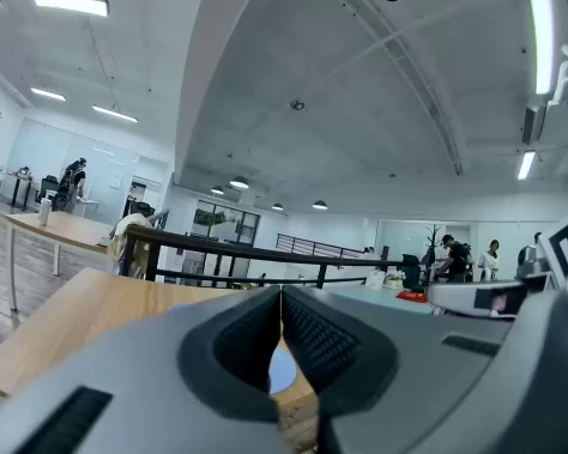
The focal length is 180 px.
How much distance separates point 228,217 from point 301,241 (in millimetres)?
2908

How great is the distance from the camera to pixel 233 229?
6670mm

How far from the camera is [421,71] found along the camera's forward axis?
1.39 m

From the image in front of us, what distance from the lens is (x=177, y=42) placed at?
1.69 meters

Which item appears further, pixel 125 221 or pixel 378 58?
pixel 378 58

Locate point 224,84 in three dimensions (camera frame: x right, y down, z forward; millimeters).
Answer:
(-1026, -2441, 2432)

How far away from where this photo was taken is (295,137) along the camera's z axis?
12.403ft

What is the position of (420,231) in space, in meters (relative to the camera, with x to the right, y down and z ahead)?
(4.205, 0.273, 4.944)

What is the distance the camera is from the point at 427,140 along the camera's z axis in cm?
282.0

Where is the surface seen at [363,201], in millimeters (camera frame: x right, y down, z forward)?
(2476, -731, 5333)

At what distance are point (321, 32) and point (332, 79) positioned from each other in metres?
0.74

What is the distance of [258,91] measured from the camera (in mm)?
2563

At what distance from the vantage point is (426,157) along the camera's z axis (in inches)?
133.18

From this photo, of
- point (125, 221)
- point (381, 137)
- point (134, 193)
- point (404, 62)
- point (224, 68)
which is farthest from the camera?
point (134, 193)

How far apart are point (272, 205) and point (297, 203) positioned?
98.6 centimetres

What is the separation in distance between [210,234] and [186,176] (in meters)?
2.30

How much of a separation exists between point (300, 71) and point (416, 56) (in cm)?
157.0

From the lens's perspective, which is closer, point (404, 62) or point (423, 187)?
point (404, 62)

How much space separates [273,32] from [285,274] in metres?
7.52

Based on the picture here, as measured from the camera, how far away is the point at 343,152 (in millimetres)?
4049

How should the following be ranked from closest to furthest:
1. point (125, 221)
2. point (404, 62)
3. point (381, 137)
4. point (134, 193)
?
point (125, 221), point (404, 62), point (381, 137), point (134, 193)

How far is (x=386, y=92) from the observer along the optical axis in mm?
2026

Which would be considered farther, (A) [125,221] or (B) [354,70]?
(B) [354,70]
